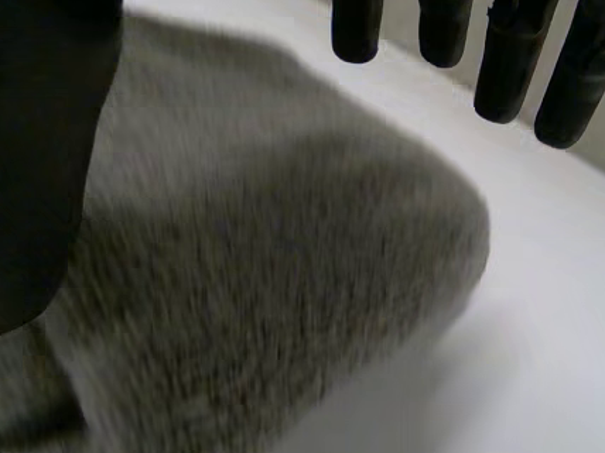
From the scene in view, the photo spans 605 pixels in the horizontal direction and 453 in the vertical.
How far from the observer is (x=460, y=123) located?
58.6 centimetres

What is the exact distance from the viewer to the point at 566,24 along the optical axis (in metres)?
0.601

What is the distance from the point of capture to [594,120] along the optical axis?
595 mm

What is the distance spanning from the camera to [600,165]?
1.962 ft

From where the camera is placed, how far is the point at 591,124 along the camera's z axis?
1.961ft

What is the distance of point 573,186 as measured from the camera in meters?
0.539

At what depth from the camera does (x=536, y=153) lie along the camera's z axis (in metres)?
0.581

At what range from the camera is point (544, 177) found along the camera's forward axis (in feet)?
1.766
